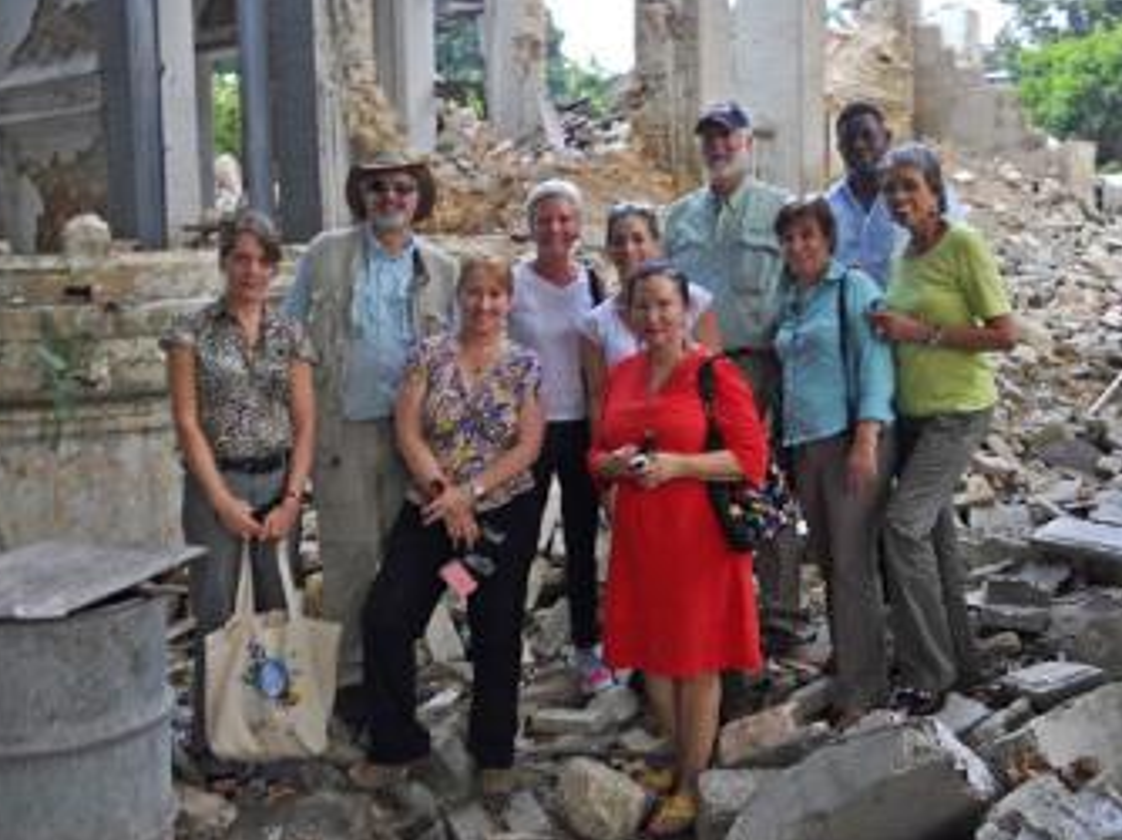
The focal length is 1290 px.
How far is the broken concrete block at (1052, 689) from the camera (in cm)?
393.6
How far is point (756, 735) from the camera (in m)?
3.766
